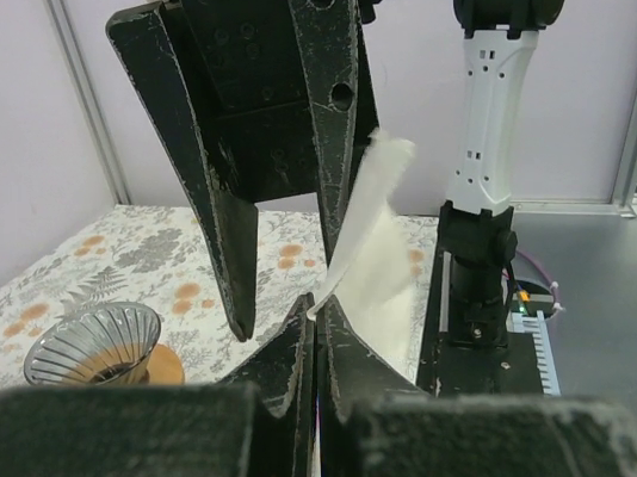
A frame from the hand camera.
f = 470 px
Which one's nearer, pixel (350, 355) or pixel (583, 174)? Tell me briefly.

Out of pixel (350, 355) and pixel (583, 174), closest to the camera is pixel (350, 355).

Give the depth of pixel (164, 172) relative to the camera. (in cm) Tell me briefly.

The estimated depth of pixel (164, 172) from the camera is 103.1 centimetres.

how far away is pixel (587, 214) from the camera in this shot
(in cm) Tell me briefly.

Seen from the camera, pixel (587, 214) lies at a depth of 80.0 centimetres.

